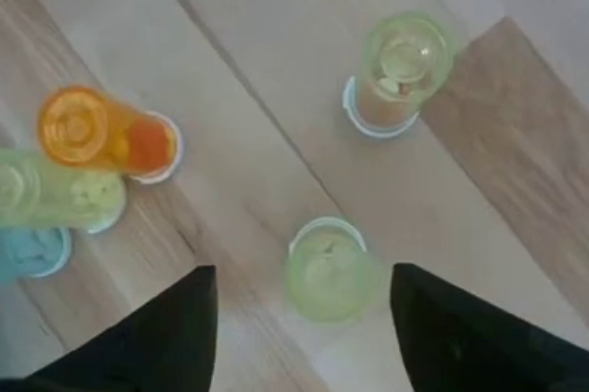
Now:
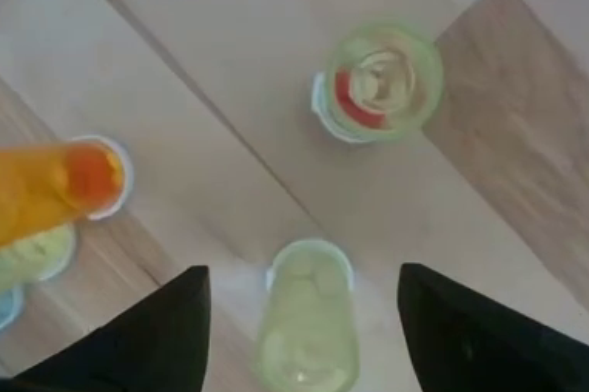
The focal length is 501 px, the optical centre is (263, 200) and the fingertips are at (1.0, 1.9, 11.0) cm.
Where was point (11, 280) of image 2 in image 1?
[70, 221]
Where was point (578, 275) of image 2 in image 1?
[567, 275]
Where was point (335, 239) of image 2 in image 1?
[352, 221]
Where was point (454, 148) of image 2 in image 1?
[460, 150]
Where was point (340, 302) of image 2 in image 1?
[353, 279]
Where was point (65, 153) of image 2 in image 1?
[132, 121]
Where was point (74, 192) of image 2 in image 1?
[133, 155]
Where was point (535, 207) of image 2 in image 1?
[529, 209]
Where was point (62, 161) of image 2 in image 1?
[127, 128]
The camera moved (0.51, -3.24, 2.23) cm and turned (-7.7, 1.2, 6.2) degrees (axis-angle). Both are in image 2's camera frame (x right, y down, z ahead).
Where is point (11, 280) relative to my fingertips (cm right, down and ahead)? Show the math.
In image 1: (70, 221)
Lens distortion: small
Corrected for the turn = (70, 221) rotated by (7.7, -1.2, -6.2) degrees = (58, 175)
Shift in y = 175 − 280 = -105 px
Pixels from centre = 175 − 200 = -25 px
Depth = (focal length × move down − pixels from centre × move ahead) ÷ shift = (501 × (-3.24) − (-25) × 2.23) ÷ (-105) = (-1623.24 − (-55.75)) ÷ (-105) = -1567.49 ÷ (-105) = 14.9 cm
Right of the camera = (x − centre x) × depth ÷ focal length = (11 − 263) × 14.9 ÷ 501 = -7.5 cm
Down from the camera = (y − centre y) × depth ÷ focal length = (280 − 200) × 14.9 ÷ 501 = 2.4 cm
Offset = (right, down, depth) − fingertips = (-7.5, 2.4, 14.9) − (1.0, 1.9, 11.0) = (-8.5, 0.5, 3.9) cm
Is that point where the fingertips would close? no
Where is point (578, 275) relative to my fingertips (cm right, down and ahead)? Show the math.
In image 1: (567, 275)
Lens distortion: small
Corrected for the turn = (567, 275) rotated by (7.7, -1.2, -6.2) degrees = (553, 175)
Shift in y = 175 − 275 = -100 px
Pixels from centre = 175 − 200 = -25 px
Depth = (focal length × move down − pixels from centre × move ahead) ÷ shift = (501 × (-3.24) − (-25) × 2.23) ÷ (-100) = (-1623.24 − (-55.75)) ÷ (-100) = -1567.49 ÷ (-100) = 15.7 cm
Right of the camera = (x − centre x) × depth ÷ focal length = (578 − 263) × 15.7 ÷ 501 = 9.9 cm
Down from the camera = (y − centre y) × depth ÷ focal length = (275 − 200) × 15.7 ÷ 501 = 2.4 cm
Offset = (right, down, depth) − fingertips = (9.9, 2.4, 15.7) − (1.0, 1.9, 11.0) = (8.9, 0.5, 4.7) cm
Is that point where the fingertips would close? no
